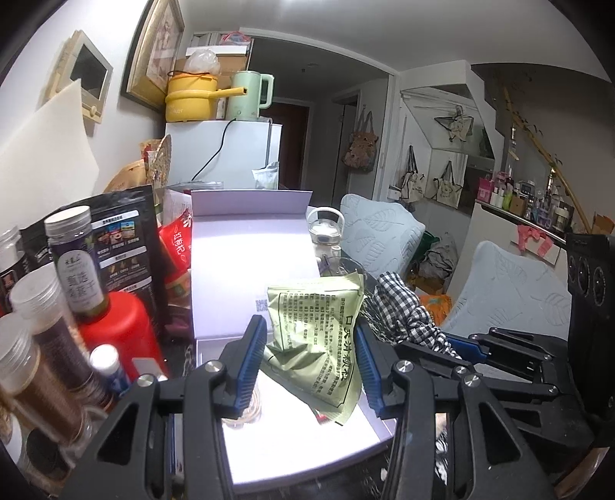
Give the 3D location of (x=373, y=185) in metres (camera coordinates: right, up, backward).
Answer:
(0.644, 0.704, -2.111)

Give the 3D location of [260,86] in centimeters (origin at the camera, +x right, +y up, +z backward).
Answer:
(-20.5, 77.2, -83.1)

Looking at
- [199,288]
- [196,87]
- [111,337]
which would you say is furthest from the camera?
[196,87]

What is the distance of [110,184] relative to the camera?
269 millimetres

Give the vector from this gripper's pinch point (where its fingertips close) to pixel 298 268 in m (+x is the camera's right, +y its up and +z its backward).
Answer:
(-0.014, 0.020, -0.288)

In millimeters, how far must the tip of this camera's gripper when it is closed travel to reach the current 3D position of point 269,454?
229

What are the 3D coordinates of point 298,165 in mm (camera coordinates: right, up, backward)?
(-137, 1618, -3829)

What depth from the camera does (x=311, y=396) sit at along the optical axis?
0.104 metres

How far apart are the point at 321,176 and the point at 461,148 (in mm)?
2093

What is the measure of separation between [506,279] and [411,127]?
6.208ft

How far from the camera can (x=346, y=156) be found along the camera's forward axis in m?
2.291

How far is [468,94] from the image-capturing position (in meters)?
1.094

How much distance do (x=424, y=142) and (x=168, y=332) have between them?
2498mm

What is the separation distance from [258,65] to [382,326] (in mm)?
2704

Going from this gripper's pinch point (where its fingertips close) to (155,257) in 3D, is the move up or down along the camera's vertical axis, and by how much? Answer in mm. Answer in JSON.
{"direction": "up", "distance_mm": 38}

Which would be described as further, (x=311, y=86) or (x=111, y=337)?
(x=311, y=86)

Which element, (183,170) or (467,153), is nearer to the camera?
(183,170)

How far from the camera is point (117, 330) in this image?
0.598 feet

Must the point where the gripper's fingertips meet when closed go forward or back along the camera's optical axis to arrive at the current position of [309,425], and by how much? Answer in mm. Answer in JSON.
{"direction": "forward", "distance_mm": 134}

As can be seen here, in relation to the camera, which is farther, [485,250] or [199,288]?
[485,250]

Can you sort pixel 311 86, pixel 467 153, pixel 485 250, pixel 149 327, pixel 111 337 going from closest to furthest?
pixel 111 337, pixel 149 327, pixel 485 250, pixel 467 153, pixel 311 86

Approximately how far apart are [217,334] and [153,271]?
14.2cm

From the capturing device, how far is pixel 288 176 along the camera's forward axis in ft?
12.682

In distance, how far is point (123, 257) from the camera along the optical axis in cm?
26.2

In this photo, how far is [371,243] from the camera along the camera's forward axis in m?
0.801

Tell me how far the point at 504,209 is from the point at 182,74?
204.3 cm

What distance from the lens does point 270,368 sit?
0.112 metres
